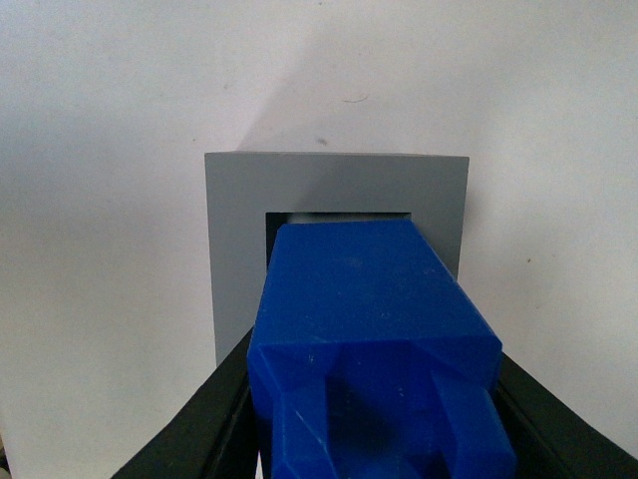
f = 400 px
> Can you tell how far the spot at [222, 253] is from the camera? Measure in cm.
13.1 cm
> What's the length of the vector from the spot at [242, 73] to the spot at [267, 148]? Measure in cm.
3.8 cm
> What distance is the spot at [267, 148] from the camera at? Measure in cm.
20.4 cm
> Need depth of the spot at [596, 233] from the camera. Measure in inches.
9.2 in
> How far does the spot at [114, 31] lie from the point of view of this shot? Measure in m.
0.187 m
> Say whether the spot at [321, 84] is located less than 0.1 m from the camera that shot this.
no
